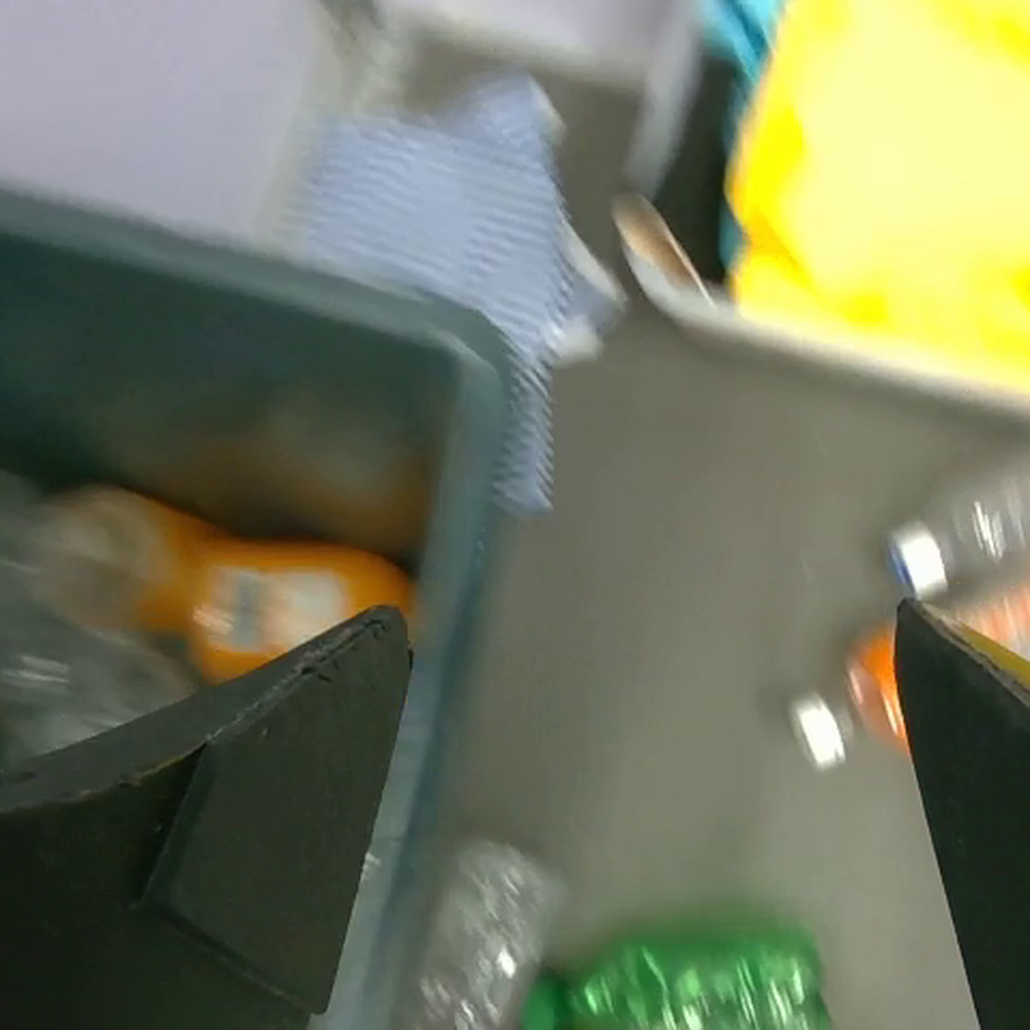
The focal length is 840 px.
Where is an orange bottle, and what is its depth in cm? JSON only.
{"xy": [267, 599], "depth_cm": 36.7}
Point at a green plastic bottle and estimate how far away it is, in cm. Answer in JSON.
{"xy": [719, 977], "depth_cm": 42.6}
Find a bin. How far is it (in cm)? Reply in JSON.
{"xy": [267, 395], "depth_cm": 23.7}
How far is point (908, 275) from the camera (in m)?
0.428
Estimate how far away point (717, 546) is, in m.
0.531
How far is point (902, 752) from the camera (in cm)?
51.1
